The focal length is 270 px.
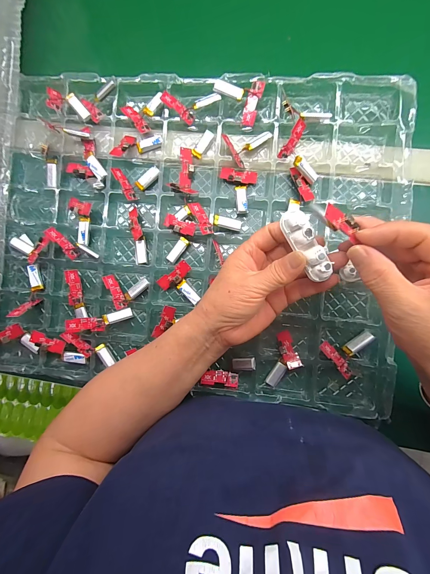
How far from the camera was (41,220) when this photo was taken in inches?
13.48

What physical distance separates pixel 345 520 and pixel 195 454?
117 millimetres

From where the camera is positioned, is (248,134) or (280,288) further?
(248,134)

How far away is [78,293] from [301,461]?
0.304 m

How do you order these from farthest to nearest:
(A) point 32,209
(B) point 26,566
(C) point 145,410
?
(A) point 32,209 > (C) point 145,410 > (B) point 26,566

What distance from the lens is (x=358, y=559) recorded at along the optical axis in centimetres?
16.7

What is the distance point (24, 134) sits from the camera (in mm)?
351

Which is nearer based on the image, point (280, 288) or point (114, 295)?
point (280, 288)

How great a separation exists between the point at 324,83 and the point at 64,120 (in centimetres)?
31.2

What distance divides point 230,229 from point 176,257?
0.242 ft

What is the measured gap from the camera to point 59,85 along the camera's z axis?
13.46 inches

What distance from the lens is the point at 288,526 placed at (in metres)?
0.179

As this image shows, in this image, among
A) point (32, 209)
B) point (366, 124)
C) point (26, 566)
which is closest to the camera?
point (26, 566)

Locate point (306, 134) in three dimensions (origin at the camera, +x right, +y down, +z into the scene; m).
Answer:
(0.107, -0.178, 0.321)

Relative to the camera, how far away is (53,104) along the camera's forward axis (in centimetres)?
32.8

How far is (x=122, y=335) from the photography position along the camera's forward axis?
326 millimetres

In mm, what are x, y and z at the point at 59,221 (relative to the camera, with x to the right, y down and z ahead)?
(-197, -82, 336)

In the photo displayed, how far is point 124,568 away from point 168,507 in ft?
0.128

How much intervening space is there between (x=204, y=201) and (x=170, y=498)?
294 mm

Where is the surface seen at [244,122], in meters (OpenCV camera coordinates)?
(0.035, -0.195, 0.327)

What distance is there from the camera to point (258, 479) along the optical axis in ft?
0.672

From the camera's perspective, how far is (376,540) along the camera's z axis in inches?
6.93

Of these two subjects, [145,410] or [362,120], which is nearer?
[145,410]
